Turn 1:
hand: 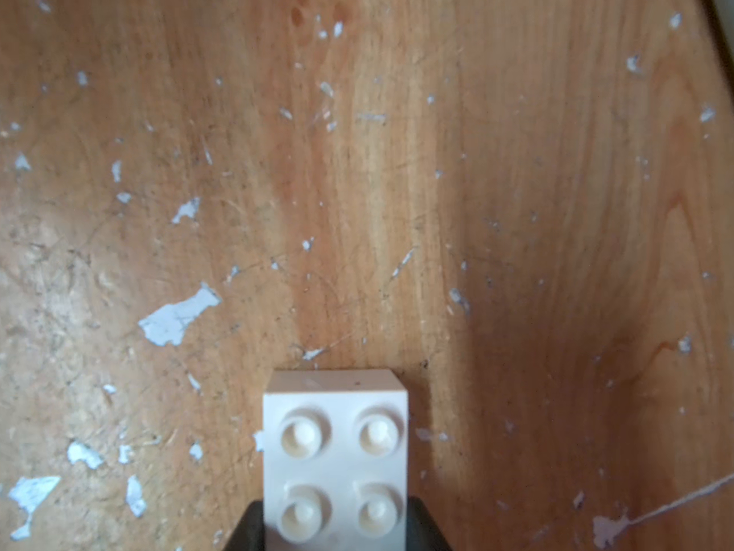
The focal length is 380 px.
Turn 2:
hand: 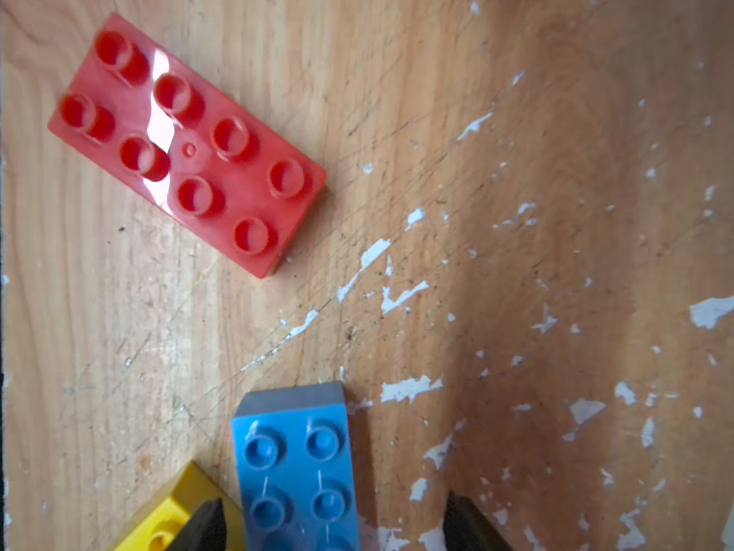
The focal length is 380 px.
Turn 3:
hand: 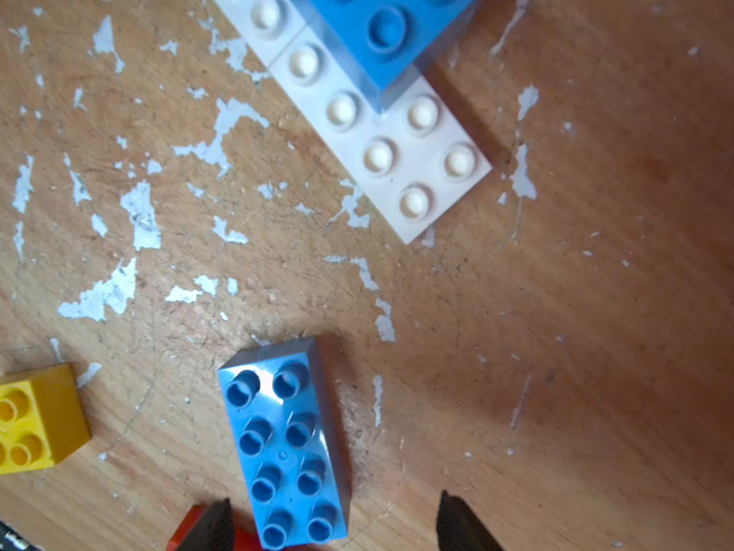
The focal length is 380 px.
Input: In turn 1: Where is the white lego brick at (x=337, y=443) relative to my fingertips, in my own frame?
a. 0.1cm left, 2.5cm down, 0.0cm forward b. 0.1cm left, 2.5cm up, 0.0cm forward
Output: b
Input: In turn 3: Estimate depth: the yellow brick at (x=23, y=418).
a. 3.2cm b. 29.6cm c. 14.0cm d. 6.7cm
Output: c
